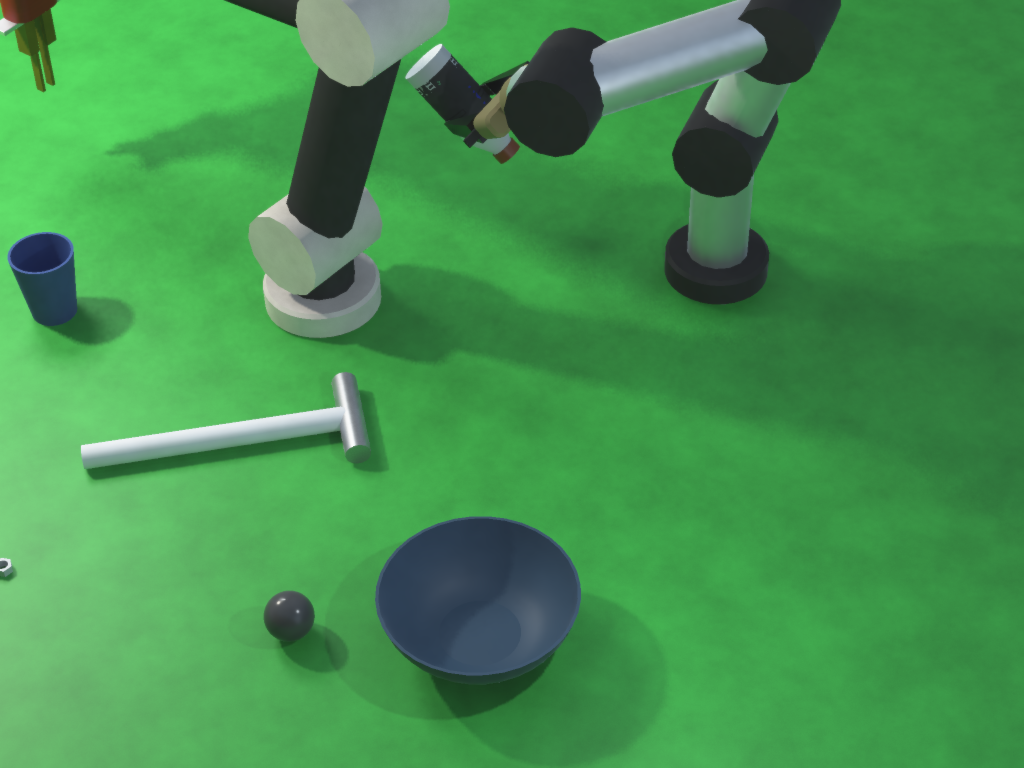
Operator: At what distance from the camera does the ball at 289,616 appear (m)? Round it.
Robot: 1.8 metres
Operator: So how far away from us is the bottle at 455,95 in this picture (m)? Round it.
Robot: 2.1 metres
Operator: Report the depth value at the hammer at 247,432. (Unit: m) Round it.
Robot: 2.0 metres
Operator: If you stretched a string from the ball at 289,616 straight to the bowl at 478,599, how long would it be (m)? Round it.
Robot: 0.2 metres
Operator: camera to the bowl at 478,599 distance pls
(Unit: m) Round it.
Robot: 1.8 metres
